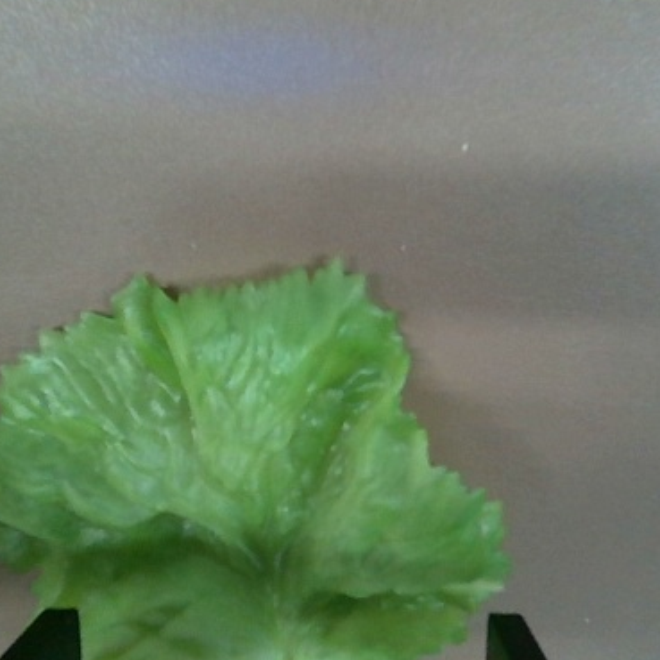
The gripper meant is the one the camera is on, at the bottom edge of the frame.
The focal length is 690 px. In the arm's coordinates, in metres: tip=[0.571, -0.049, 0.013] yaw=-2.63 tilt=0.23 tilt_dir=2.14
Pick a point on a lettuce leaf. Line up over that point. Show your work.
Lettuce leaf: at (206, 471)
Where the gripper would land: (289, 628)
Offset right in the picture ≈ -0.017 m
Offset up in the picture ≈ 0.039 m
Picture right, in the arm's axes = (cos(yaw), sin(yaw)) = (cos(-2.63), sin(-2.63)) = (-0.872, -0.490)
Picture up, in the arm's axes = (-sin(yaw), cos(yaw)) = (0.490, -0.872)
Move = offset right * picture right + offset up * picture up = -0.017 * (-0.872, -0.490) + 0.039 * (0.490, -0.872) = (0.034, -0.026) m
Goal = tip + move = (0.571, -0.049) + (0.034, -0.026) = (0.605, -0.075) m
Length of the move = sqrt(0.034^2 + (-0.026)^2) = 0.043 m
Lined up before the move (within 0.02 m)? 0.043 >= 0.02, so no
